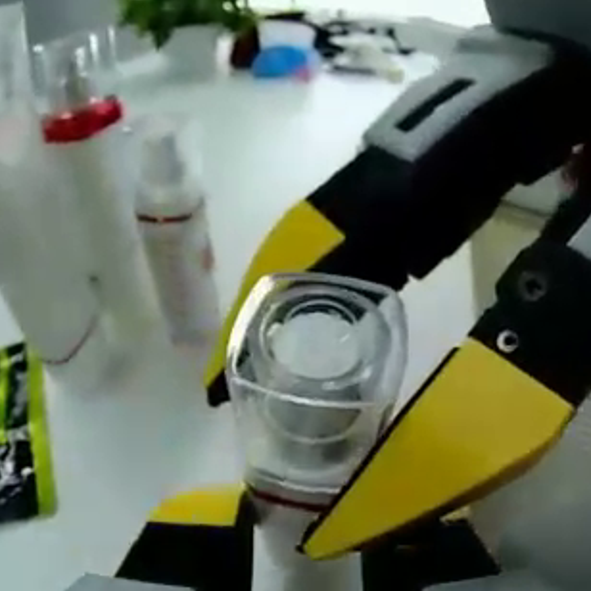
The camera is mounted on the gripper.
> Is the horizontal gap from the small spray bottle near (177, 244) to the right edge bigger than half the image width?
yes
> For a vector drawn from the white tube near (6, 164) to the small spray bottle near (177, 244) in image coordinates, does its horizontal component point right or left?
right
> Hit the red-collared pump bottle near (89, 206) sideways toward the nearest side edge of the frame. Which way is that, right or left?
left
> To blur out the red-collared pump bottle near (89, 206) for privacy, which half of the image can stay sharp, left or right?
right
